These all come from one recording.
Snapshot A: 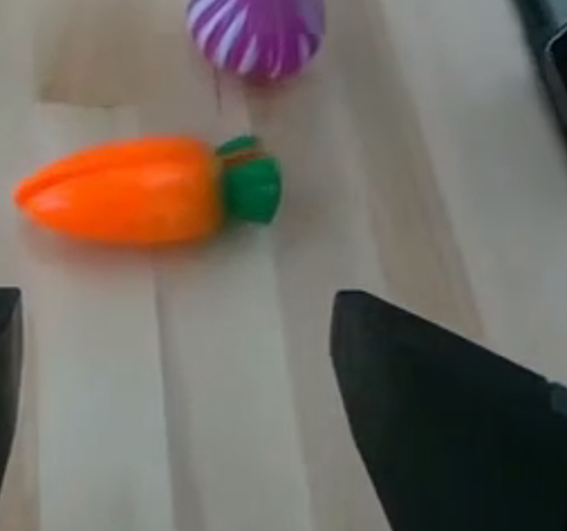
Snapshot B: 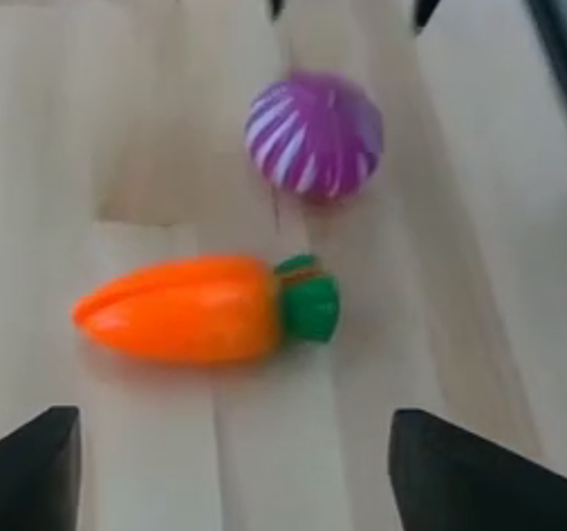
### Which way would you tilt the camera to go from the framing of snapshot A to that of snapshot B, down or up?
up

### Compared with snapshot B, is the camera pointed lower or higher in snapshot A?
lower

